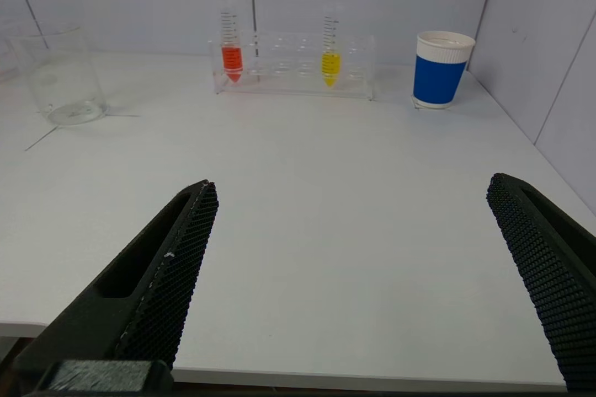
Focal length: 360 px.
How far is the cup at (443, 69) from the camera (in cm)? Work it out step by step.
Actual size ≈ 10.8 cm
Edge pixels: (440, 108), (446, 31)
Size in the image = sqrt((446 - 440)^2 + (108 - 31)^2) = 77 px
Distance from the camera = focal length * actual size / size in the image = 360 * 10.8 / 77 = 50.5 cm
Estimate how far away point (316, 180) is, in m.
0.370
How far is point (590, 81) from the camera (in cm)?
35.8
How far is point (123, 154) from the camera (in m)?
0.394
